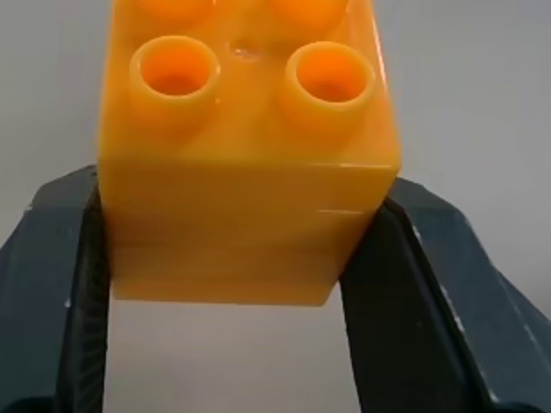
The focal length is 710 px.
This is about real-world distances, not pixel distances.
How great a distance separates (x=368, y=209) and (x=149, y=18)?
3.5cm

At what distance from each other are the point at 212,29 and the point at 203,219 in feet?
0.07

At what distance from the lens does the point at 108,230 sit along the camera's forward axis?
3.35 inches

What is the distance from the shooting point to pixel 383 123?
79 mm

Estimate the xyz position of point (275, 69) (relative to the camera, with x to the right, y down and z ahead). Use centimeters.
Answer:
(0.0, -1.6, 8.2)

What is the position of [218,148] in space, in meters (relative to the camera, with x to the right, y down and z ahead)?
(-0.006, -0.006, 0.076)

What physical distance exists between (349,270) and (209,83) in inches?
1.32

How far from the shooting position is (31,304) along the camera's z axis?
0.07 metres

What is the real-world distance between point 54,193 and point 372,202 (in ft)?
0.12

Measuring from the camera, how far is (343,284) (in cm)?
9.4

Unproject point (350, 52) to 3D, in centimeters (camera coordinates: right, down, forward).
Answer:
(0.8, -1.7, 7.8)

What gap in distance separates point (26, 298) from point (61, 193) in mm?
20

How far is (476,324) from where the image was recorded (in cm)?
6.8

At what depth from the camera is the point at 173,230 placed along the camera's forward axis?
0.09m

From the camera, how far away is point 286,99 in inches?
3.02

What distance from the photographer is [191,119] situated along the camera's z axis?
0.07 m

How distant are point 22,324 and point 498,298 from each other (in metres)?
0.04

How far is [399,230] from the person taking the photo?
0.08m
